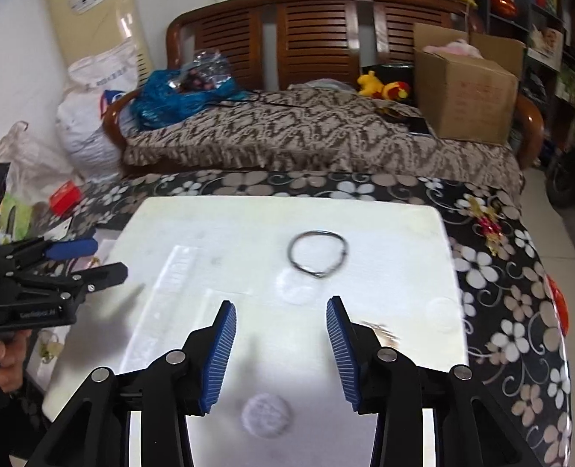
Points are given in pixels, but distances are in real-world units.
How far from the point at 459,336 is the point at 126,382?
197 millimetres

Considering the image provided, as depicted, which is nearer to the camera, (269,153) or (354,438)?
(354,438)

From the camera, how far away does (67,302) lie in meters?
0.11

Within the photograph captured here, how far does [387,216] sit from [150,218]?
0.26 metres

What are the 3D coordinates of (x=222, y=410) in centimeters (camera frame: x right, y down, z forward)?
(-4.1, 11.3, 13.7)

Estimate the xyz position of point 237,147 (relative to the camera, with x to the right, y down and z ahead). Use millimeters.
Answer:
(-156, -274, 795)

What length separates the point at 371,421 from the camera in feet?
0.40

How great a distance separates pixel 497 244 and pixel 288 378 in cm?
36.0

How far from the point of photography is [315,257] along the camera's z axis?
21.2cm

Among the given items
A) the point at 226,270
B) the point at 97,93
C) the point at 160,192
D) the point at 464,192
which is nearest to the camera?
the point at 226,270

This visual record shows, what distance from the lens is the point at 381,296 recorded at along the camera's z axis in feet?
0.59

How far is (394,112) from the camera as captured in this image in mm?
863

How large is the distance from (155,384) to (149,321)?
0.15 m

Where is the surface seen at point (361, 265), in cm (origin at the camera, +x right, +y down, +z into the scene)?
(5.8, 2.5, 20.1)

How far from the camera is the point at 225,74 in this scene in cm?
109.4

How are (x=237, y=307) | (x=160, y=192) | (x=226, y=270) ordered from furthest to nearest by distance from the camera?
(x=160, y=192) > (x=226, y=270) > (x=237, y=307)

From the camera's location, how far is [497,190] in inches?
14.97

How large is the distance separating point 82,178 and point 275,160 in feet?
3.34

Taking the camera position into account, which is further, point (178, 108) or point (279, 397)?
point (178, 108)

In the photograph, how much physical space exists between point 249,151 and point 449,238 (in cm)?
63.9

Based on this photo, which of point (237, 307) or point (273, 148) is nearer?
point (237, 307)

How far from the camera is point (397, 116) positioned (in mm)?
834

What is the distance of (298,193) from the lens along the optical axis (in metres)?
0.42
